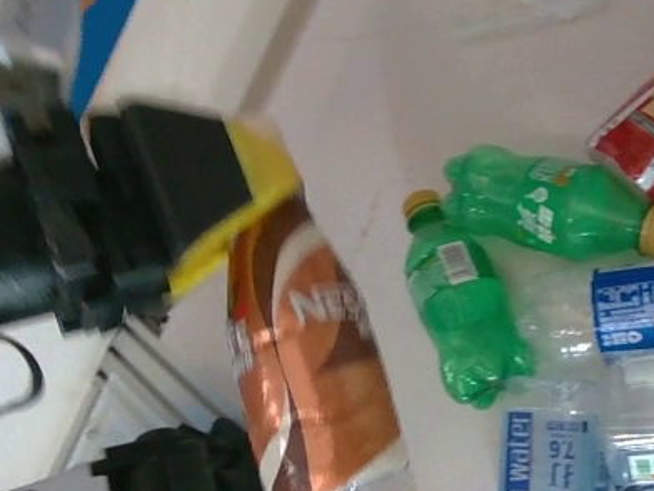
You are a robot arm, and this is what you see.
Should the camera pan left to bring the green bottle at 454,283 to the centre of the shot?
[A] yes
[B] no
[B]
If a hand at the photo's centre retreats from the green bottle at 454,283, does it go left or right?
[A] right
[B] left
[B]
